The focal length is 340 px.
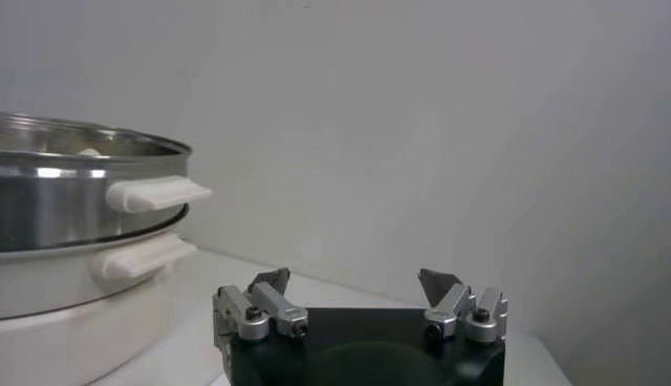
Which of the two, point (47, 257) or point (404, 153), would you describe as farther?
point (404, 153)

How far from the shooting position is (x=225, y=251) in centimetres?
65.4

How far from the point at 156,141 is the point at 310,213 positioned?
10.30 inches

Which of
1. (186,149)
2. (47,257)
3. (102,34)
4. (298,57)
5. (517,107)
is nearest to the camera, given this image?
(47,257)

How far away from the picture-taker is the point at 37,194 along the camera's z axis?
0.245 m

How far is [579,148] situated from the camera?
0.479 metres

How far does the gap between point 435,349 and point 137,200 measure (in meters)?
0.248

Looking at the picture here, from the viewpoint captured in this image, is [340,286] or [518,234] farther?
[340,286]

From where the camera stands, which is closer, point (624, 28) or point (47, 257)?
point (47, 257)

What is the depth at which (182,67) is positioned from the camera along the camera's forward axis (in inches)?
25.10

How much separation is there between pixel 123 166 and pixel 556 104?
1.746 ft

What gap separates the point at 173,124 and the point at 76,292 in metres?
0.441

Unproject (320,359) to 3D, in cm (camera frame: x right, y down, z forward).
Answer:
(-0.7, 6.2, 12.9)

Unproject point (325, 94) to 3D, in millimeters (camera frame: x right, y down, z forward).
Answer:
(-23, -165, 568)

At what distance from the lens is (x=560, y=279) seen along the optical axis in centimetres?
51.1

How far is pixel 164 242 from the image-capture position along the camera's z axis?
333mm

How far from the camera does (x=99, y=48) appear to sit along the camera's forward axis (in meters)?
0.675

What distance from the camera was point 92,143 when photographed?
47.6cm

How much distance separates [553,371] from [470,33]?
0.485 metres

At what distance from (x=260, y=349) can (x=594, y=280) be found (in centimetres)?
55.0

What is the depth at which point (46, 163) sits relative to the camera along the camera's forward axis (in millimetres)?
246

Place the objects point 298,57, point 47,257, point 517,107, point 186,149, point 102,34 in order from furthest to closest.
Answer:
point 102,34, point 298,57, point 517,107, point 186,149, point 47,257

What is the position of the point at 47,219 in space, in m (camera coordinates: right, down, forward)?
(-0.217, 0.019, 0.253)
